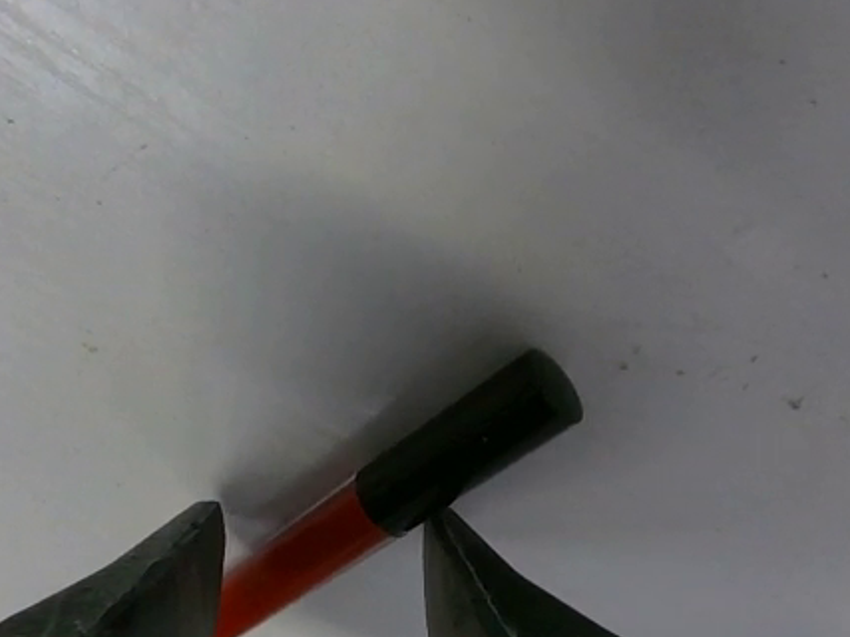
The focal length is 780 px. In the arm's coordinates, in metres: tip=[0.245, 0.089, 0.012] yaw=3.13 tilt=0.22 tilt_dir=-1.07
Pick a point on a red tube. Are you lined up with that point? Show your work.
Red tube: pixel (335, 532)
Where the gripper would land: (319, 522)
Offset right in the picture ≈ 0.004 m
Offset up in the picture ≈ 0.004 m
Picture right, in the arm's axes = (cos(yaw), sin(yaw)) = (cos(3.13), sin(3.13)) = (-1.000, 0.012)
Picture up, in the arm's axes = (-sin(yaw), cos(yaw)) = (-0.012, -1.000)
Move = offset right · picture right + offset up · picture up = 0.004 · (-1.000, 0.012) + 0.004 · (-0.012, -1.000) = (-0.004, -0.004) m
Goal = tip + move = (0.245, 0.089) + (-0.004, -0.004) = (0.241, 0.085) m
Distance to move = √((-0.004)² + (-0.004)²) = 0.006 m
Lined up (within 0.02 m)? 0.006 < 0.02, so yes
